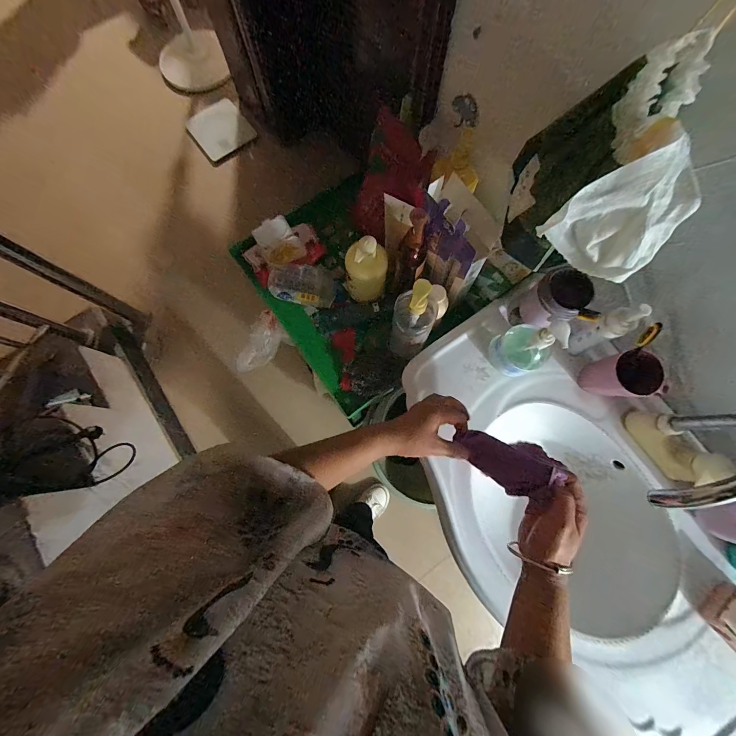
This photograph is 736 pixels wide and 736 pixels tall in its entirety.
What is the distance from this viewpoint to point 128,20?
1709mm

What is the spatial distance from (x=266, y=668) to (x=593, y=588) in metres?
0.67

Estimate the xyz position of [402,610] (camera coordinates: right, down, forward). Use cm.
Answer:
(3.0, 21.0, 28.5)

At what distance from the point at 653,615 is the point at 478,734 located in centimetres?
51.4

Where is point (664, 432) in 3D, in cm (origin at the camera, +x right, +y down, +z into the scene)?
(51.0, 11.0, 56.5)

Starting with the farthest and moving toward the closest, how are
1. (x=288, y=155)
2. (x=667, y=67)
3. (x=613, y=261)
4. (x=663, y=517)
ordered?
(x=288, y=155) > (x=663, y=517) > (x=613, y=261) > (x=667, y=67)

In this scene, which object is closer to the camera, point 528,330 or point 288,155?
point 528,330

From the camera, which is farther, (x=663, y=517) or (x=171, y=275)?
(x=171, y=275)

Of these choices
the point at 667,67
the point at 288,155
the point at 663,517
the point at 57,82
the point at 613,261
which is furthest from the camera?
the point at 57,82

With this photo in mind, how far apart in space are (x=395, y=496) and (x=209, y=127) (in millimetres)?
1932

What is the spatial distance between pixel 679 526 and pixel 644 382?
0.889 feet

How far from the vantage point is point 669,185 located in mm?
330

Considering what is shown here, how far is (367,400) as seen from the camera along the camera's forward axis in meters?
0.69

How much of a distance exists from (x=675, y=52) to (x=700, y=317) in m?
0.36

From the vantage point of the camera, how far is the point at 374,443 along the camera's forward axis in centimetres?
42.9

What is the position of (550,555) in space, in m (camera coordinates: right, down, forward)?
(0.200, 0.205, 0.359)

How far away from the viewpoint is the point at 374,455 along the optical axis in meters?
0.42

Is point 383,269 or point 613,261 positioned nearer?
point 613,261

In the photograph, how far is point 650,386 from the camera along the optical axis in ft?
1.70

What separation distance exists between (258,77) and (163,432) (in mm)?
1511

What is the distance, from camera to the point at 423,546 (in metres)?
1.39

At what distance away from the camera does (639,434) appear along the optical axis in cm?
60.0

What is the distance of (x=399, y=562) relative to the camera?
1396mm
